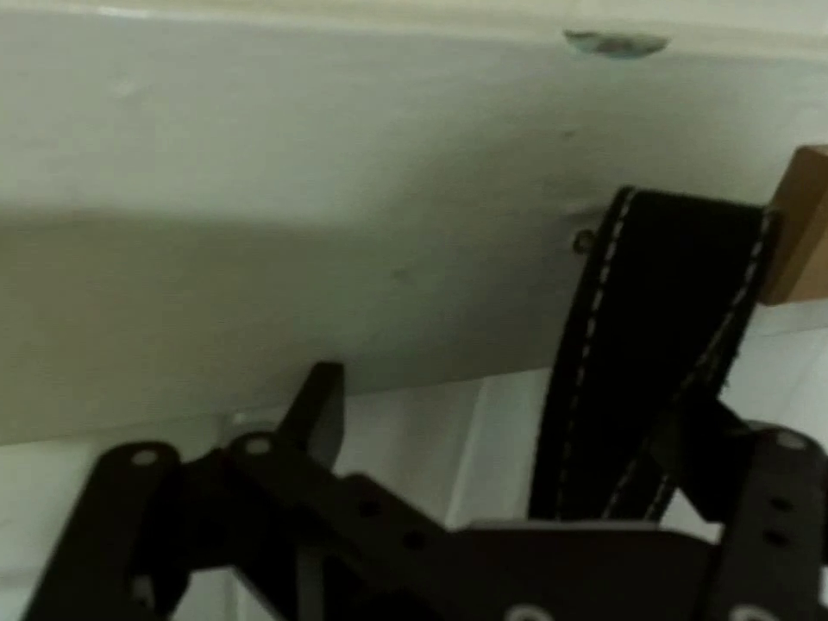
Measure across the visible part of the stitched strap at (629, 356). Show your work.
Physical size ≈ 3.7 cm
Edges: (563, 335), (721, 387)
Size in the image = √((721 - 563)² + (387 - 335)²) = 166 px
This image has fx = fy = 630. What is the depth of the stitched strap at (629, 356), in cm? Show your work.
Distance = focal length × physical size / size in the image = 630 × 3.7 / 166 = 14.0 cm
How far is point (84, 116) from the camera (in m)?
0.11
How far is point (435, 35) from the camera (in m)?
0.12
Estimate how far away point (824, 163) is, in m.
0.15
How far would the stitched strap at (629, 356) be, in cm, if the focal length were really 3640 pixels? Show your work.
Distance = focal length × physical size / size in the image = 3640 × 3.7 / 166 = 81.1 cm
